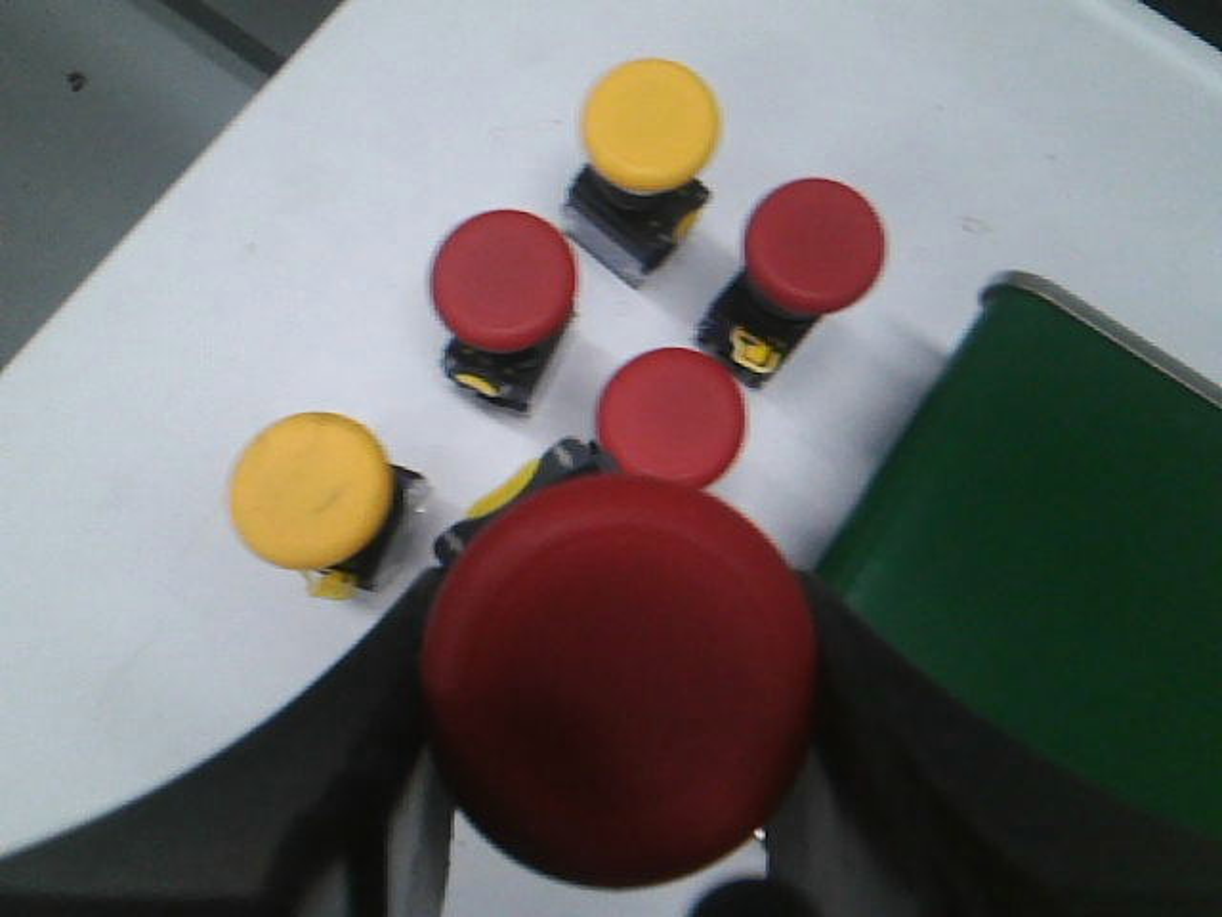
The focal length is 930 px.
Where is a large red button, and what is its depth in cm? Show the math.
Position in the image: (617, 669)
Endpoints: (422, 646), (807, 716)
Size in pixels = √((807 - 422)² + (716 - 646)²) = 391 px
True size ≈ 4.0 cm
Depth = focal length × true size / size in pixels = 930 × 4.0 / 391 = 9.5 cm
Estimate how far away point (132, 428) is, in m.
0.298
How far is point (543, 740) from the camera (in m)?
0.091
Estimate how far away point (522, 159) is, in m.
0.328
